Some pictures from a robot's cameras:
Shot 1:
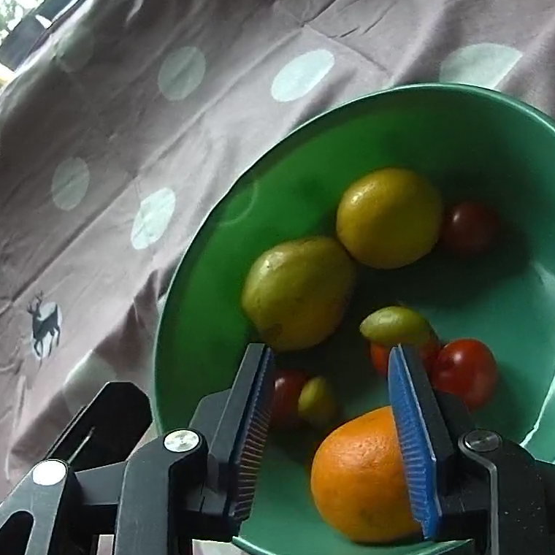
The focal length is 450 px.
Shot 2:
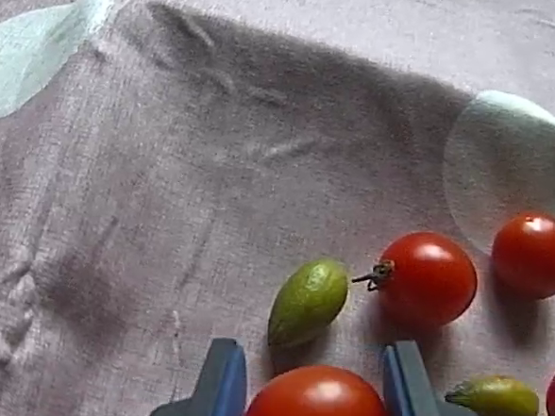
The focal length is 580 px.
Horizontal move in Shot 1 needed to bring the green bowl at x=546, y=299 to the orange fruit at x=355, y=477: left.
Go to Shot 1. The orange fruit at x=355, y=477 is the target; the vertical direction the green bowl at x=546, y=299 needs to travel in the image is down.
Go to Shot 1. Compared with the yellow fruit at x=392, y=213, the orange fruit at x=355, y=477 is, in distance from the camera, closer.
